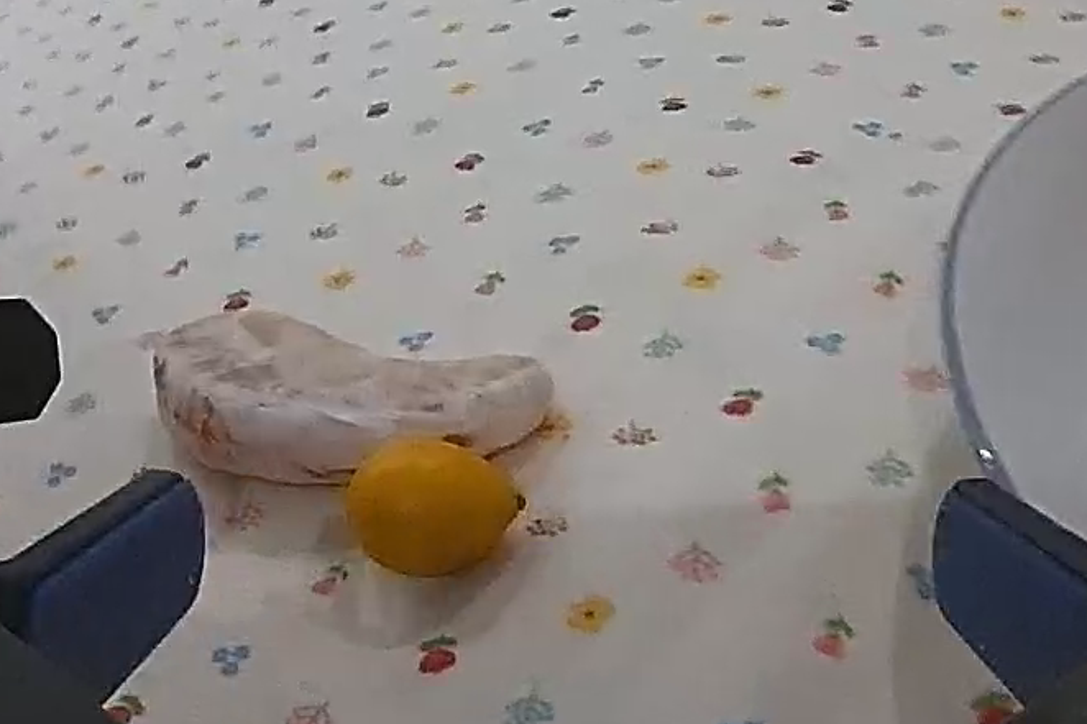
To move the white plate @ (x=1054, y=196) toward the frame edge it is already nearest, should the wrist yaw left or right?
Left.
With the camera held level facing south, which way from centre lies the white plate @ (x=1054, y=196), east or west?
West.
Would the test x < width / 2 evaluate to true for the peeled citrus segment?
Yes.
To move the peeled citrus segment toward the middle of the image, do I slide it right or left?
Right.
